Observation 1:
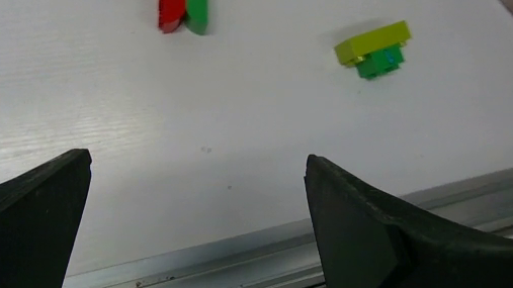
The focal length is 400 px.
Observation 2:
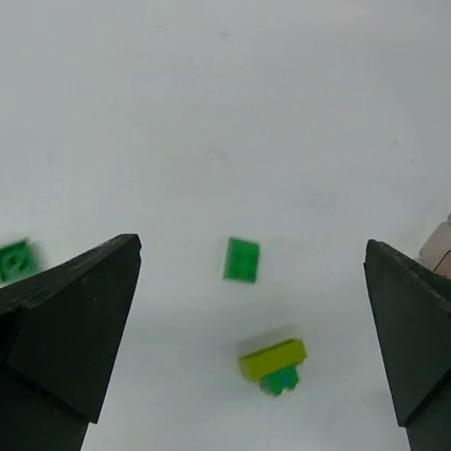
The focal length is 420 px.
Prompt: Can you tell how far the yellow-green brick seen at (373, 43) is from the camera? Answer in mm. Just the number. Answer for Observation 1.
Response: 369

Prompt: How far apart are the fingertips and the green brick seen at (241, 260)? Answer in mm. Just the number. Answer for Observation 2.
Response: 293

